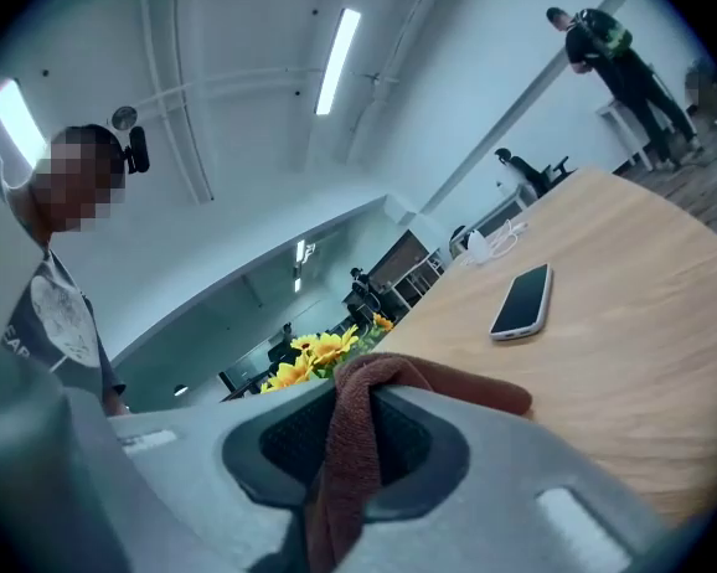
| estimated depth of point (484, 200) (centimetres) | 247 |
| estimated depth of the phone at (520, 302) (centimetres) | 24 |
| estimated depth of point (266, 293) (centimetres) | 541 |
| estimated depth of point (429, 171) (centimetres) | 271 |
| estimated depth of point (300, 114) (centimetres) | 205 |
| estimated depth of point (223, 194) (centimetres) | 223 |
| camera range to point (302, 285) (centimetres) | 585 |
